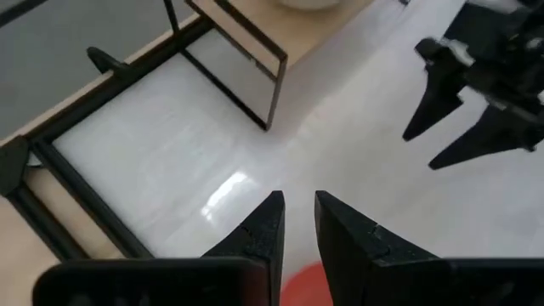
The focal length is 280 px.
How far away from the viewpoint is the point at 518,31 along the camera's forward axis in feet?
0.646

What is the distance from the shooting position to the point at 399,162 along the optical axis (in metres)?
0.466

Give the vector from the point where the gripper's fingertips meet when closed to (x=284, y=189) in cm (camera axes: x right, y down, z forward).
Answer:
(0.5, 3.3, 31.8)

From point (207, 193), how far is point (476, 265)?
398 mm

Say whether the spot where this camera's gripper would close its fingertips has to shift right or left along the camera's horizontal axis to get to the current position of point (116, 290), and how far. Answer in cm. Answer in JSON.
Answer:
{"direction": "left", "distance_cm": 3.1}

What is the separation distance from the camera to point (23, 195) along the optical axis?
35.6cm

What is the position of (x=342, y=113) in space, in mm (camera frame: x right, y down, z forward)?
(118, -73, 480)

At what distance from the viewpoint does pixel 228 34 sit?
0.308 meters

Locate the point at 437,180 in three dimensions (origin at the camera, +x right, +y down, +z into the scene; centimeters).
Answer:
(27.7, 4.3, 46.6)

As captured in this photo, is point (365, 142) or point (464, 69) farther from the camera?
point (365, 142)

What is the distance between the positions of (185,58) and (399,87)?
0.390 metres

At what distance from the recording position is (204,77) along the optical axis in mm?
468

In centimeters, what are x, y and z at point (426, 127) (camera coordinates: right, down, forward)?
(17.4, -3.2, 31.4)

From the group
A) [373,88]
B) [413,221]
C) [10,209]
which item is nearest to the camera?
[10,209]

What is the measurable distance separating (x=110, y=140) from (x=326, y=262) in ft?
1.387

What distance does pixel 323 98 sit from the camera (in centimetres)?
48.5

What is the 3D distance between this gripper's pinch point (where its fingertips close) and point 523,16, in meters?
0.220

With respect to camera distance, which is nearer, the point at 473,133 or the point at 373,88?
the point at 473,133

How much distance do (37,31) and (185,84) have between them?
1353mm

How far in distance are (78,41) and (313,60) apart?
1.335 metres

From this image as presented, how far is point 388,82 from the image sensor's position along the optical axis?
1.677 ft

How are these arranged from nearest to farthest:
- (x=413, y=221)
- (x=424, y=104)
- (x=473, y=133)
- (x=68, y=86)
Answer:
(x=473, y=133), (x=424, y=104), (x=413, y=221), (x=68, y=86)

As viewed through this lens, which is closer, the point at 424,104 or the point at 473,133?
the point at 473,133

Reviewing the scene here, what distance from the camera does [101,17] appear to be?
1356 mm

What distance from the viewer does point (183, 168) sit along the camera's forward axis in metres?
0.416

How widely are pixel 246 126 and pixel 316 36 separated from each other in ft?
0.607

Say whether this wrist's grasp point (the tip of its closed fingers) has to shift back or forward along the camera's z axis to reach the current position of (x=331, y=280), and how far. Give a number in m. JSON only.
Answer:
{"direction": "back", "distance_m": 0.025}
